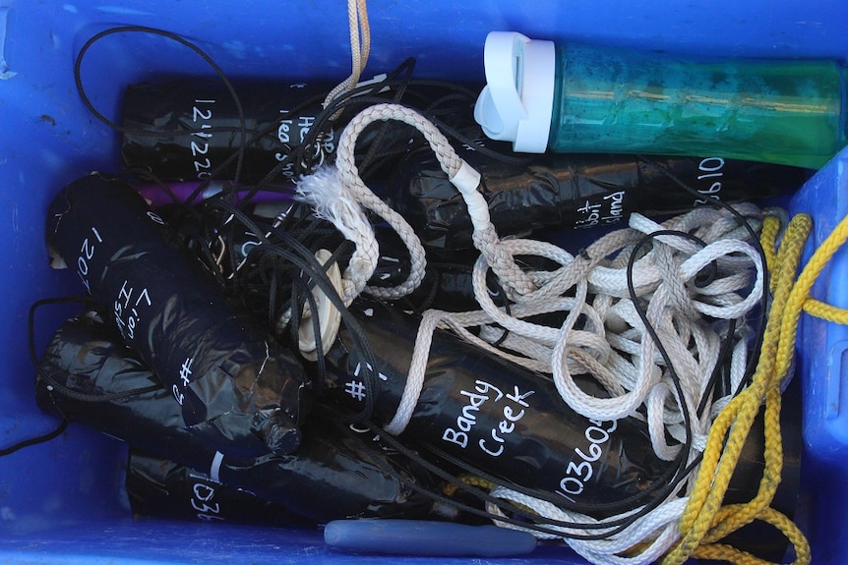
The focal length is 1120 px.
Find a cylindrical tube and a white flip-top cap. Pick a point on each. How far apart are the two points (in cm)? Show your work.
Cylindrical tube: at (575, 190), depth ≈ 69.5 cm
White flip-top cap: at (517, 90), depth ≈ 66.5 cm
Offset in the image plane ≈ 6.8 cm
Depth offset = 69.5 − 66.5 = 3.0 cm
Straight-line distance = √(offset in the image plane² + depth offset²) = √(6.8² + 3.0²) = 7.4 cm
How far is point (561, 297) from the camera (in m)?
0.72
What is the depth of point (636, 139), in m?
0.69
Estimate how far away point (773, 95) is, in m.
0.68
